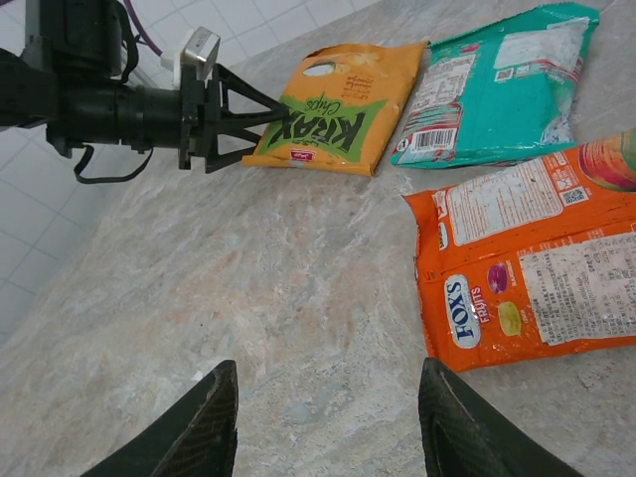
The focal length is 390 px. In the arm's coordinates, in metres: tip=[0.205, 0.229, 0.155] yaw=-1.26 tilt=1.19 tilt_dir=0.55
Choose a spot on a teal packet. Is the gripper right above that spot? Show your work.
Teal packet: at (497, 83)
Spot straight below the gripper: (477, 466)
Offset right in the image ≈ 0.079 m
Offset up in the image ≈ 0.240 m
Image right, in the arm's axes = (cos(yaw), sin(yaw)) = (cos(-1.26), sin(-1.26)) = (0.306, -0.952)
Image up, in the arm's axes = (-sin(yaw), cos(yaw)) = (0.952, 0.306)
Move = offset right × image right + offset up × image up = 0.079 × (0.306, -0.952) + 0.240 × (0.952, 0.306) = (0.253, -0.002) m
Goal = tip + move = (0.205, 0.229) + (0.253, -0.002) = (0.458, 0.227) m
Length of the move = √(0.253² + (-0.002)²) = 0.253 m
Lined up (within 0.02 m)? 0.253 ≥ 0.02, so no
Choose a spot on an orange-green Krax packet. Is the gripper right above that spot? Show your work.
Orange-green Krax packet: at (338, 104)
Spot straight below the gripper: (477, 466)
Offset right in the image ≈ -0.055 m
Offset up in the image ≈ 0.319 m
Image right, in the arm's axes = (cos(yaw), sin(yaw)) = (cos(-1.26), sin(-1.26)) = (0.306, -0.952)
Image up, in the arm's axes = (-sin(yaw), cos(yaw)) = (0.952, 0.306)
Move = offset right × image right + offset up × image up = -0.055 × (0.306, -0.952) + 0.319 × (0.952, 0.306) = (0.287, 0.150) m
Goal = tip + move = (0.205, 0.229) + (0.287, 0.150) = (0.492, 0.379) m
Length of the move = √(0.287² + 0.150²) = 0.324 m
Lined up (within 0.02 m)? 0.324 ≥ 0.02, so no
